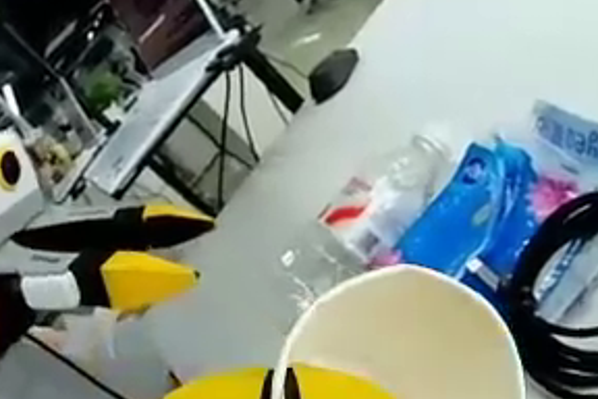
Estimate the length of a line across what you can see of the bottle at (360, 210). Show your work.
True size ≈ 5.1 cm
Edge pixels: (341, 192), (396, 242)
Size in the image = √((396 - 341)² + (242 - 192)²) = 74 px
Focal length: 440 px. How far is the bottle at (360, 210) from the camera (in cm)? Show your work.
Depth = focal length · true size / size in the image = 440 · 5.1 / 74 = 30.3 cm
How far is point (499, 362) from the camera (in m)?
0.115
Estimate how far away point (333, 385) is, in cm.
8.8
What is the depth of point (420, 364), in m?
0.121
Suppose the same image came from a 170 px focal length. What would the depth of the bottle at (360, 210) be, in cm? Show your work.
Depth = focal length · true size / size in the image = 170 · 5.1 / 74 = 11.7 cm
